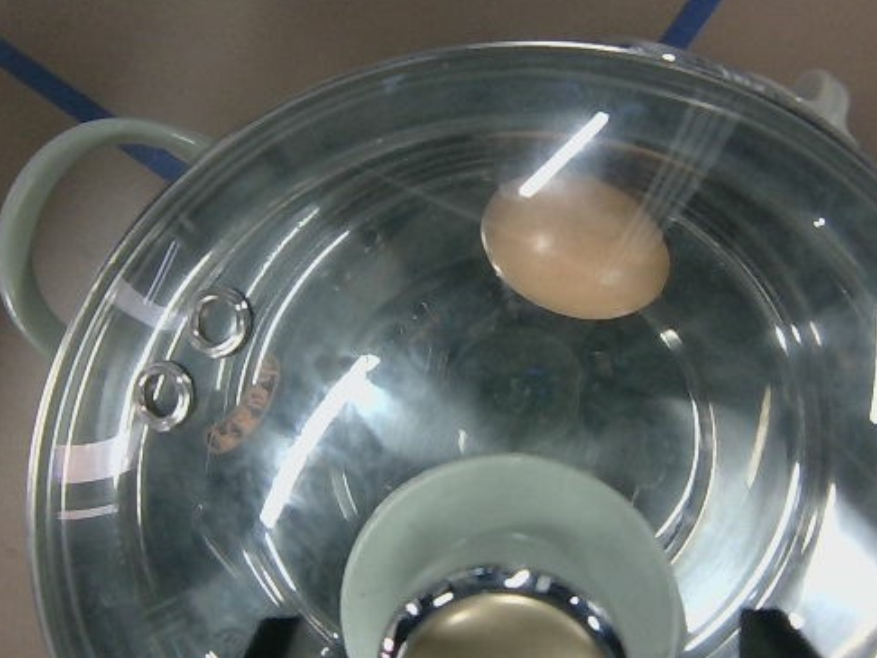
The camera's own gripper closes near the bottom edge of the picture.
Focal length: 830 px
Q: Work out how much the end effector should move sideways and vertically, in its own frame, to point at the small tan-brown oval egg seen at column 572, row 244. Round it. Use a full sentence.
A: The sideways and vertical offset from the gripper's axis to the small tan-brown oval egg seen at column 572, row 244 is 2 cm right and 8 cm up.
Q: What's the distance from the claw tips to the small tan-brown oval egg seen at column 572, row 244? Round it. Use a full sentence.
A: The straight-line distance between the gripper tips and the small tan-brown oval egg seen at column 572, row 244 is 10 cm.
